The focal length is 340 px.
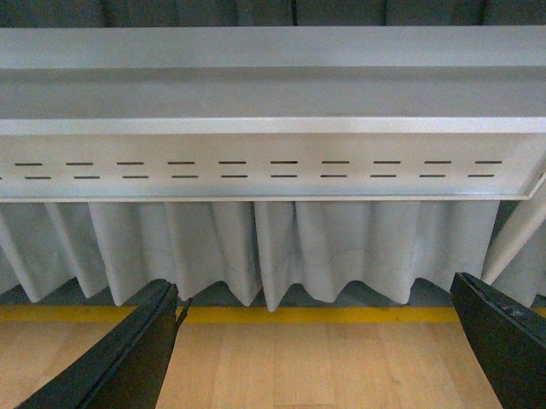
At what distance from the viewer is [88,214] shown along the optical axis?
74.1cm

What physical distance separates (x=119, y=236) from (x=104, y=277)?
6.68 inches

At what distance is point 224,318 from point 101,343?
799 mm

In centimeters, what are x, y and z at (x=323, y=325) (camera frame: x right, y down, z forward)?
(12.0, 28.1, 81.0)

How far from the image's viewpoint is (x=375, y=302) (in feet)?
2.830

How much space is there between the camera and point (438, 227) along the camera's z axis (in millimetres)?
743

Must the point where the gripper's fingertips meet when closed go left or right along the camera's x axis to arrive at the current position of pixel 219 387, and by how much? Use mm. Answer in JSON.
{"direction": "left", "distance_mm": 117}

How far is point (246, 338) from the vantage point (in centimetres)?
78.3

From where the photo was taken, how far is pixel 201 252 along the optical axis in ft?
2.568

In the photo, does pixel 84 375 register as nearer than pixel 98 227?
Yes

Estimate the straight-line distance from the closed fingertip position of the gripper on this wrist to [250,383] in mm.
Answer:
683

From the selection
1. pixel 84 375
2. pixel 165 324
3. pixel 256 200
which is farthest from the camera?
pixel 256 200

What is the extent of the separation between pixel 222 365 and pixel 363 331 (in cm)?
33.4

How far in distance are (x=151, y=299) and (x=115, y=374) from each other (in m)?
0.022

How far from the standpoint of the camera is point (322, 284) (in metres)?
0.769

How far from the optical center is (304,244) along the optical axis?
74.7 centimetres

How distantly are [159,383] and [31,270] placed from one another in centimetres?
85.2

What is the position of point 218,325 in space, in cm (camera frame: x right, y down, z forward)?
(-13.1, 28.2, 81.3)

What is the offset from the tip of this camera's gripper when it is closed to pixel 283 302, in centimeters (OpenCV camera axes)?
(1.8, 22.2, 78.0)

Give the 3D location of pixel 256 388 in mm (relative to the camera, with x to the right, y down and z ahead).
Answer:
(-35, 366, 683)

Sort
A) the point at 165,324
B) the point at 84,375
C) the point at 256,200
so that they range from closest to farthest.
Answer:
1. the point at 84,375
2. the point at 165,324
3. the point at 256,200

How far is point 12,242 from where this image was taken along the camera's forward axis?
0.724 m

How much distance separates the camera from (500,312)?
0.259ft

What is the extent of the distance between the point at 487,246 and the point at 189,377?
0.684 meters

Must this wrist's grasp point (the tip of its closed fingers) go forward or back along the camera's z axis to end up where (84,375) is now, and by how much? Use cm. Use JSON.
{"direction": "back", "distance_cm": 3.5}

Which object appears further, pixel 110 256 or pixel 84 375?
pixel 110 256

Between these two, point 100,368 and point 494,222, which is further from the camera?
point 494,222
